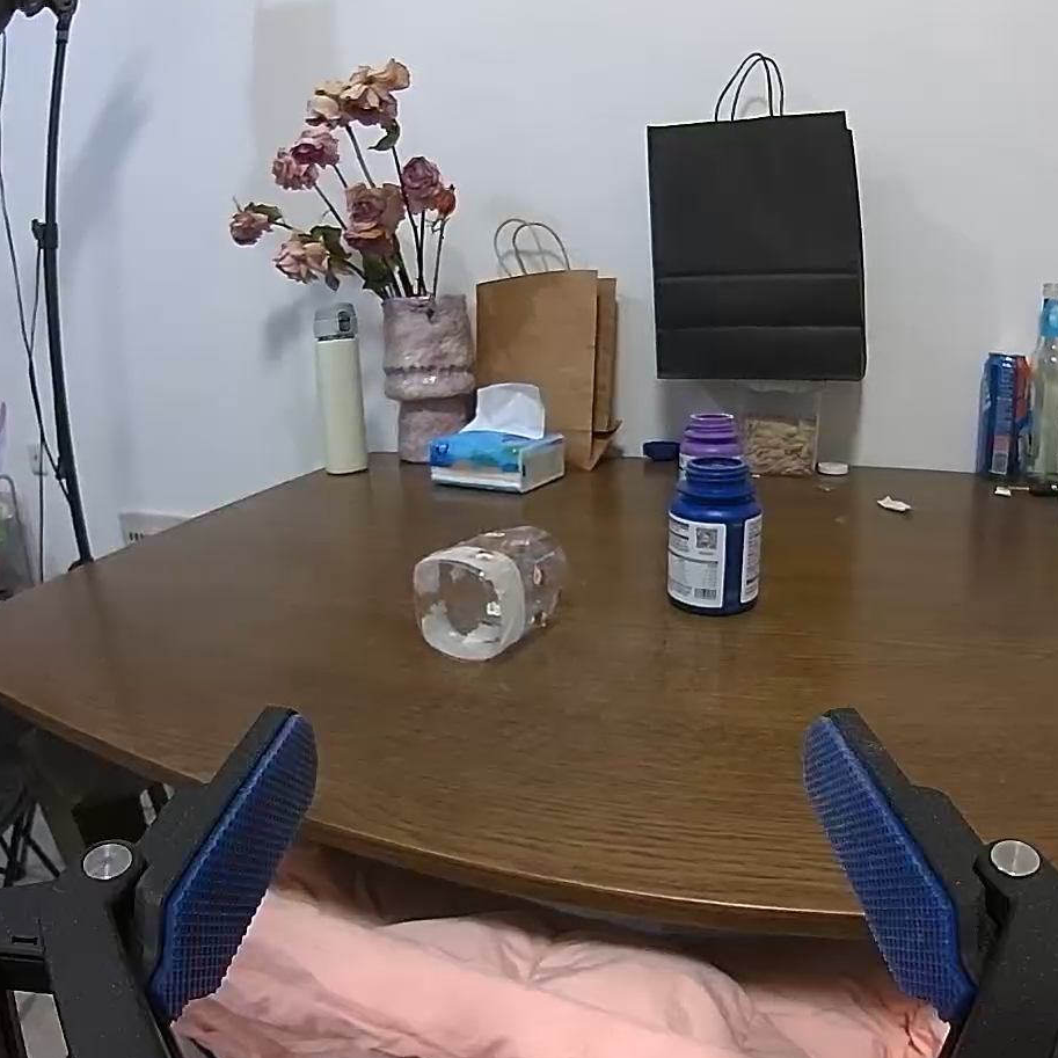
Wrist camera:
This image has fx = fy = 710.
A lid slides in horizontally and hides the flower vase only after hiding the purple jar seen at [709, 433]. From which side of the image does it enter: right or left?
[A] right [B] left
A
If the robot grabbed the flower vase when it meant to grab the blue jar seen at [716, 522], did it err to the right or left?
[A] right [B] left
B
